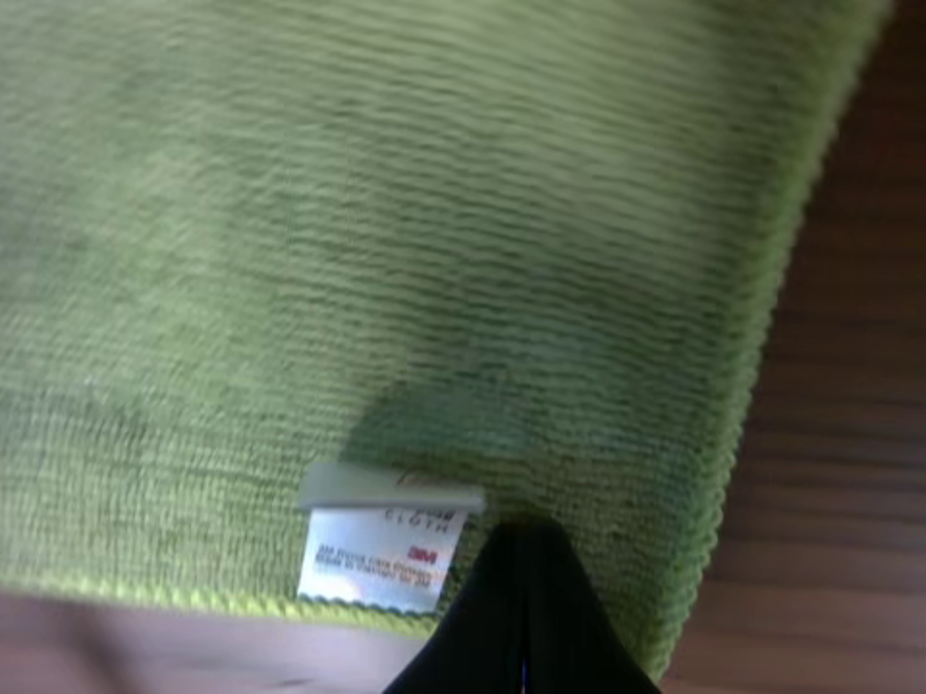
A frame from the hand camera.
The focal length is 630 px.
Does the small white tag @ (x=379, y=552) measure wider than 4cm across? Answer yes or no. No.
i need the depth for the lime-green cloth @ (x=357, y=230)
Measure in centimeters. Around 8.0cm.
